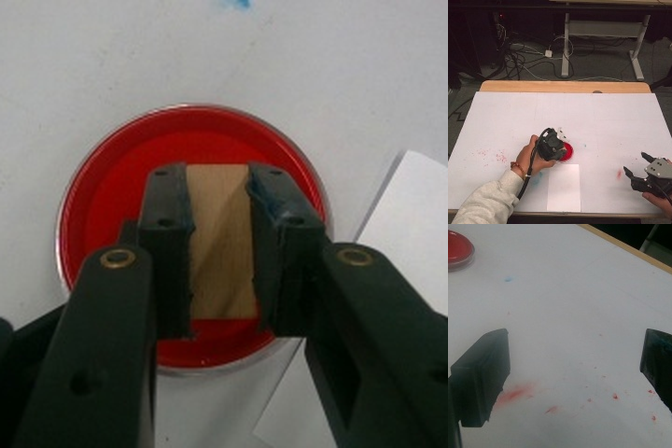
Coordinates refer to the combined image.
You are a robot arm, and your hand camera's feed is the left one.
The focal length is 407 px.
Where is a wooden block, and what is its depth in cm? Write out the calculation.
Position in the image: (221, 245)
Endpoints: (220, 164), (224, 319)
Size in pixels = sqrt((224 - 220)**2 + (319 - 164)**2) = 155 px
True size ~ 3.5 cm
Distance from the camera = focal length * true size / size in pixels = 407 * 3.5 / 155 = 9.2 cm
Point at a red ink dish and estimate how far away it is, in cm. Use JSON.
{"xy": [103, 200], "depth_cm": 11.9}
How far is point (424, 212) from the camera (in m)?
0.125
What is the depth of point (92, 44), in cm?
14.8
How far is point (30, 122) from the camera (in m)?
0.142
